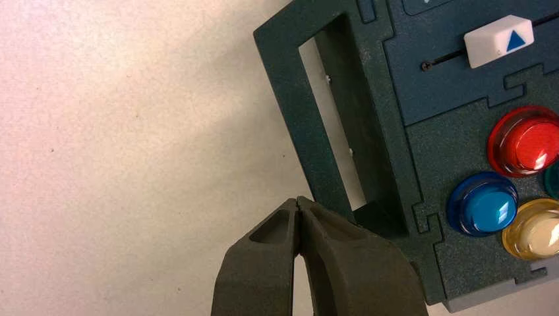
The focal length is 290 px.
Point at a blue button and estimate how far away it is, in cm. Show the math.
Location: (484, 203)
Opposite edges: (447, 204), (517, 204)
Span in pixels = 517 - 447 = 70 px
Actual span ≈ 3.0 cm
Distance = focal length * actual span / span in pixels = 290 * 3.0 / 70 = 12.4 cm
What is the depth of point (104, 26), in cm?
18.4
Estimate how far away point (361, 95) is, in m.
0.127
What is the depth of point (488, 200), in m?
0.127
